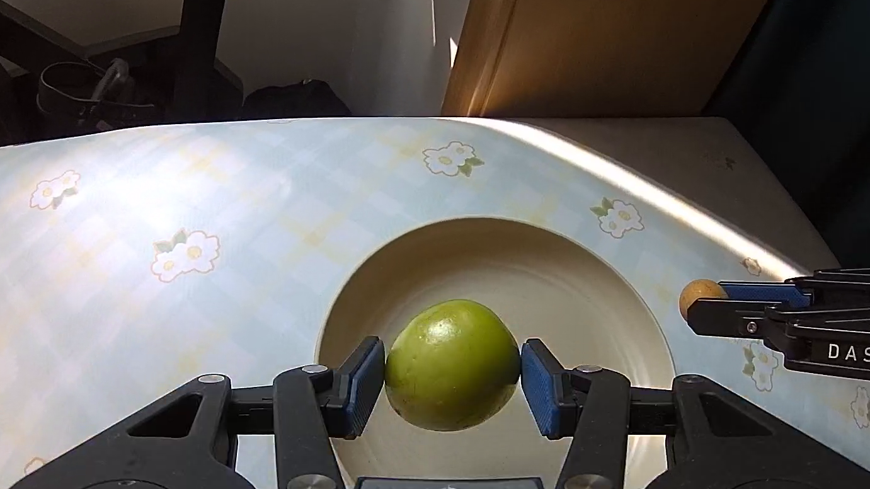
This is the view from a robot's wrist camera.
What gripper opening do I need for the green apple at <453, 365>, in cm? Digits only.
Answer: 4.4
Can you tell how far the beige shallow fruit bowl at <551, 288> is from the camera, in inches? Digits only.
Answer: 11.2
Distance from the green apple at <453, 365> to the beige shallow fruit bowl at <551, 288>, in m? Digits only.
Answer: 0.161
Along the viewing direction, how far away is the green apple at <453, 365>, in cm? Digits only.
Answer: 13.6
